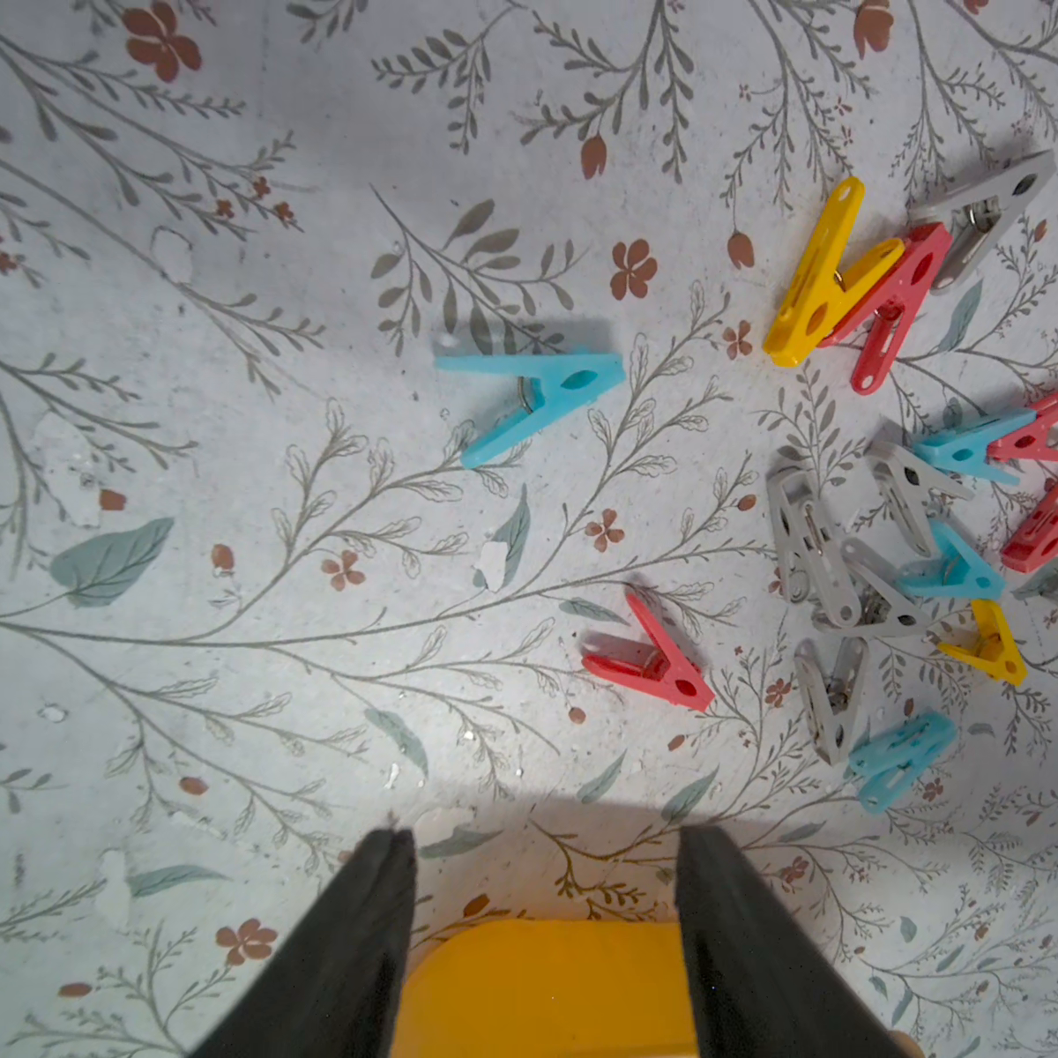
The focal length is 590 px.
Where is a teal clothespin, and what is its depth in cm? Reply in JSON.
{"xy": [904, 751], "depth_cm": 28.2}
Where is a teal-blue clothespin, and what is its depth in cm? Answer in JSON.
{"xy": [562, 383], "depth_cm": 17.5}
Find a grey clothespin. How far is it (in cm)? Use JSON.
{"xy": [980, 207], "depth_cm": 21.4}
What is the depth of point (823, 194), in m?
0.198
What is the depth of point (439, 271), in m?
0.166
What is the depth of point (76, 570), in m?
0.155
